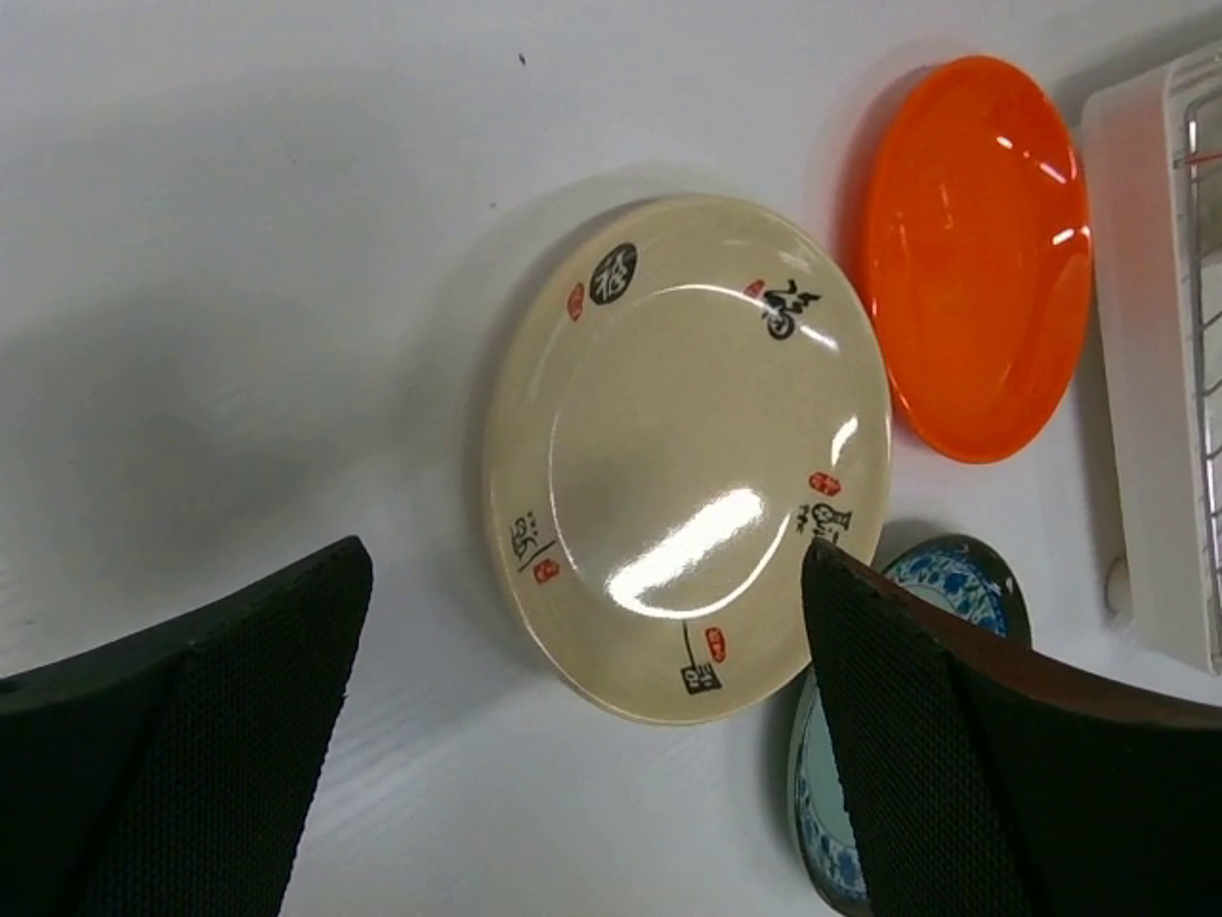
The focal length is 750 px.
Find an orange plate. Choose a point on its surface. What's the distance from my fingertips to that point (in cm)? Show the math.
Where the fingertips would meet: pixel (580, 549), depth ≈ 14.9 cm
Orange plate: pixel (978, 234), depth ≈ 29.1 cm
Forward = object depth - fingertip depth = 29.1 - 14.9 = 14.2 cm
Right of the fingertips ≈ 15.0 cm
Down from the fingertips ≈ -10.7 cm
Distance = sqrt(forward^2 + right^2 + down^2) = sqrt(14.2^2 + 15.0^2 + (-10.7)^2) = 23.3 cm
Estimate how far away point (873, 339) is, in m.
0.25
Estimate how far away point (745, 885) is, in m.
0.26
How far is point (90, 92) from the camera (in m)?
0.14
